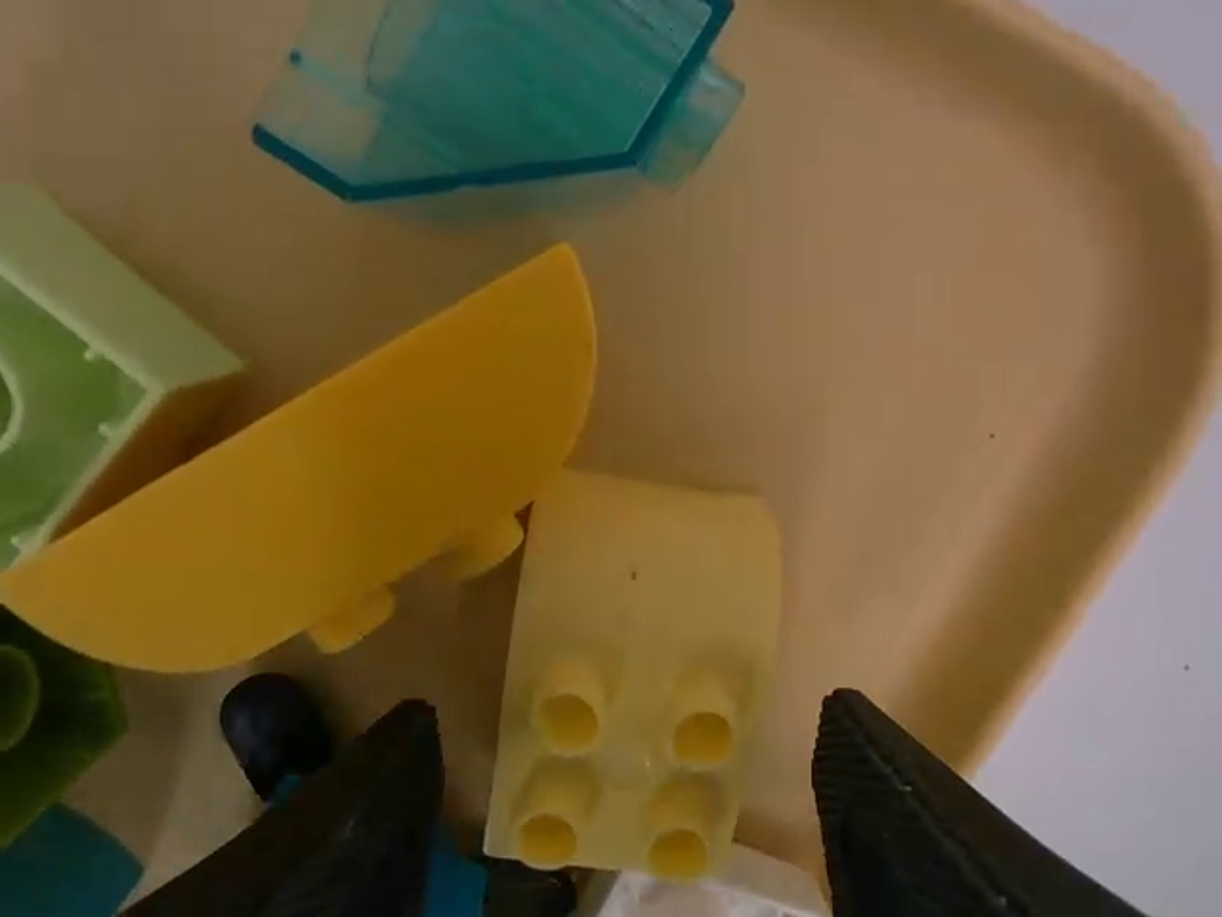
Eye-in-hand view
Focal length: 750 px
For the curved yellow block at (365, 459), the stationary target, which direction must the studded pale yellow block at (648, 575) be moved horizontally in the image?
left
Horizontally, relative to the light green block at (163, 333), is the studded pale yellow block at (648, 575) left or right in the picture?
right
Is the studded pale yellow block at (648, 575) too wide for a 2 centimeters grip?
yes
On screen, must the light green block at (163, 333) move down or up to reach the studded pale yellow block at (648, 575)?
down
